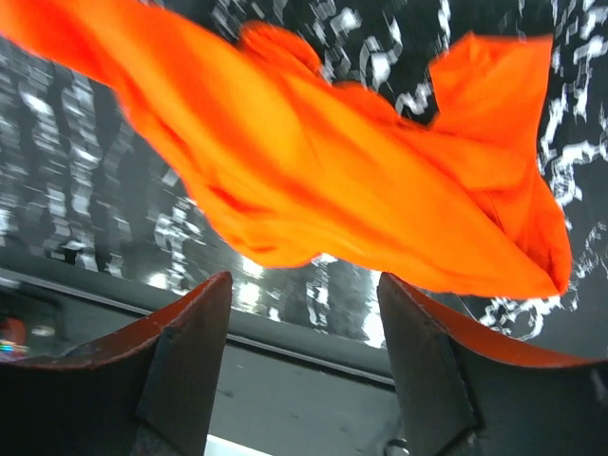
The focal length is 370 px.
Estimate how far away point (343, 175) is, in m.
0.290
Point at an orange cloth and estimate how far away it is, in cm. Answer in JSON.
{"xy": [300, 166], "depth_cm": 29.2}
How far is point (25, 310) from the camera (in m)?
0.456
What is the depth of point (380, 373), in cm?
37.6
